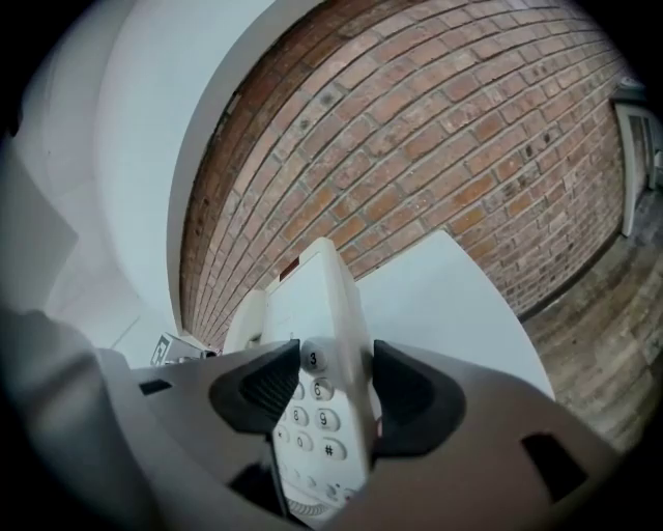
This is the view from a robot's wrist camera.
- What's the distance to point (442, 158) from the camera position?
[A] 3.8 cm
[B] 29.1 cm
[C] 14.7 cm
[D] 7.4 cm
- B
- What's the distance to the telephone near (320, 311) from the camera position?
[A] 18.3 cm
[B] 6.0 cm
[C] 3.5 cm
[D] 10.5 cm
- D
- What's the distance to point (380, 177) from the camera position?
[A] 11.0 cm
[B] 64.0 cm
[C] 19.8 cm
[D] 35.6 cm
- D
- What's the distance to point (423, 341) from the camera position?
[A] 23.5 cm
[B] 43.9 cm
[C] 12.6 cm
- A
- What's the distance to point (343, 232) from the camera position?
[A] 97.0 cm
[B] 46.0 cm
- B
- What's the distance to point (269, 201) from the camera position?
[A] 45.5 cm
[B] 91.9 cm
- A
